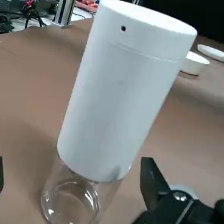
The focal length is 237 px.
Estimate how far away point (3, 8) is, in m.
0.68
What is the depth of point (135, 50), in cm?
12.3
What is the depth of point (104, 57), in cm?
13.1
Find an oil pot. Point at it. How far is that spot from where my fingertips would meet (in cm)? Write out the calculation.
Where the fingertips would meet: at (73, 160), depth: about 15.6 cm
Oil pot: at (124, 86), depth: about 13.1 cm
Forward = object depth - fingertip depth = 13.1 - 15.6 = -2.5 cm
Right of the fingertips: about 3.0 cm
Down from the fingertips: about -4.9 cm
Distance = sqrt(forward^2 + right^2 + down^2) = sqrt((-2.5)^2 + 3.0^2 + (-4.9)^2) = 6.3 cm
